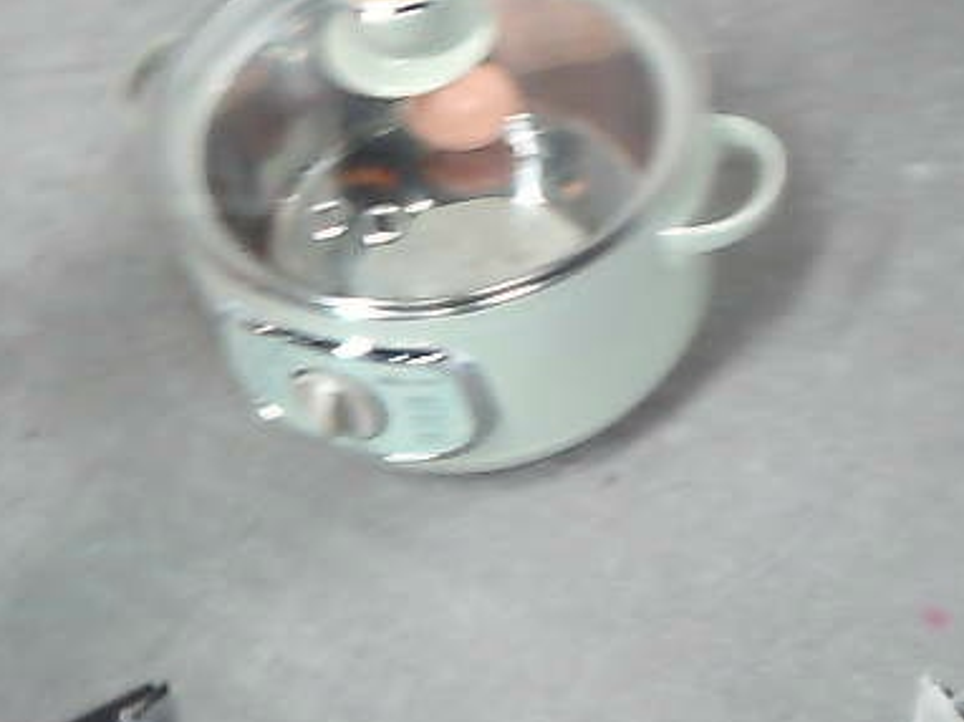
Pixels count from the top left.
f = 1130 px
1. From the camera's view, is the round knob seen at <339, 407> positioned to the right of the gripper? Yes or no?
No
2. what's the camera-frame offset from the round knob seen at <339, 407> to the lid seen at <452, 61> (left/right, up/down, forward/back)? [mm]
Right: 48 mm; up: 137 mm; back: 11 mm
